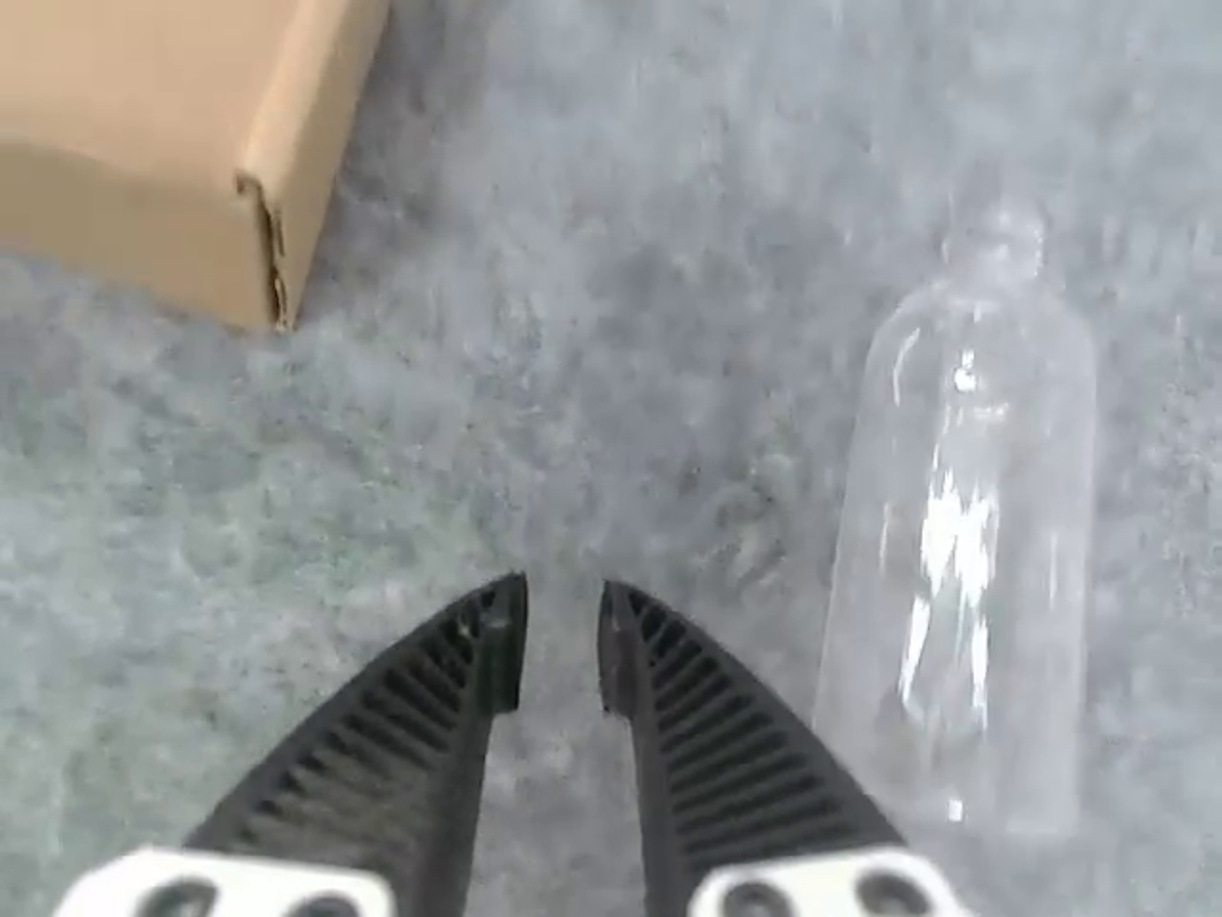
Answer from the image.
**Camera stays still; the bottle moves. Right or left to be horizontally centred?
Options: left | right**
left

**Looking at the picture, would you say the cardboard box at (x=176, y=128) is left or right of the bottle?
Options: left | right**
left

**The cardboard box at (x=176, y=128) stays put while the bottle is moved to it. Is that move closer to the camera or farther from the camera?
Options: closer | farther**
closer

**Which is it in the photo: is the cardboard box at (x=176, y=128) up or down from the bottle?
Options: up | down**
up

